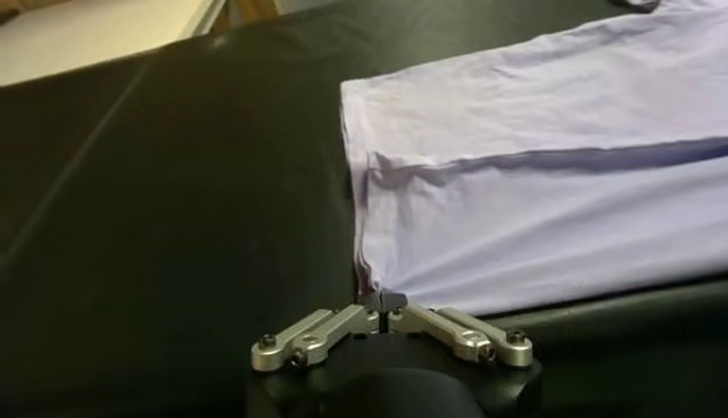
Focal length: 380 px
depth reading for the spot at pixel (276, 172) (centimetres):
31.9
larger camera distance the spot at pixel (212, 167) or the spot at pixel (178, 240):
spot at pixel (212, 167)
true distance the spot at pixel (212, 167) to the spot at pixel (178, 240) (centimetres):
8.1
